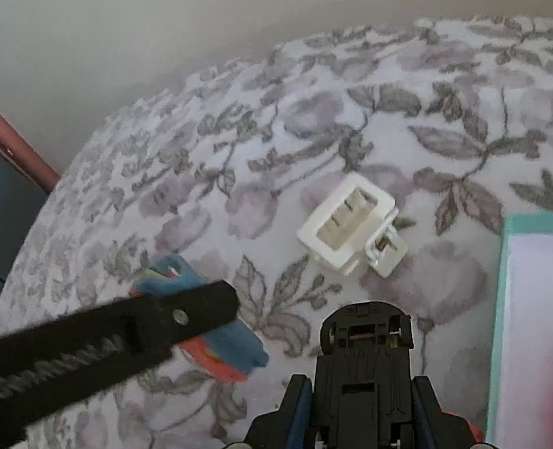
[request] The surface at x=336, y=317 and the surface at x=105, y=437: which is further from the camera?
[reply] surface at x=105, y=437
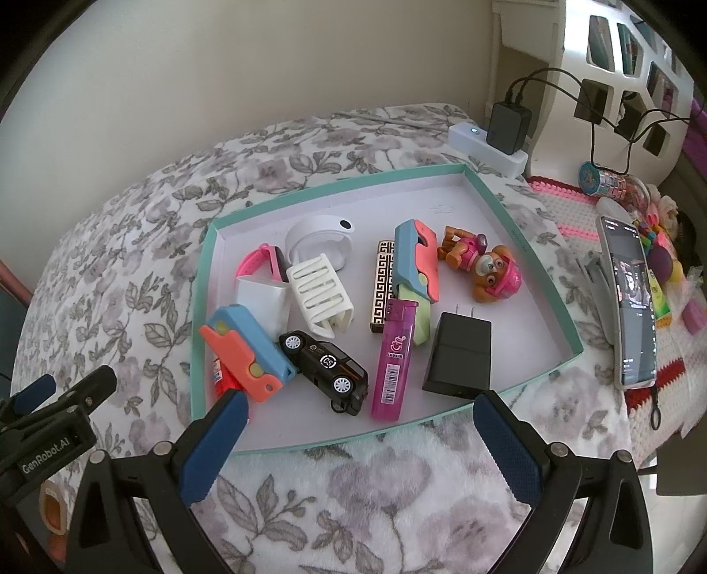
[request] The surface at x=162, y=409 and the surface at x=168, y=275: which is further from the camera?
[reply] surface at x=168, y=275
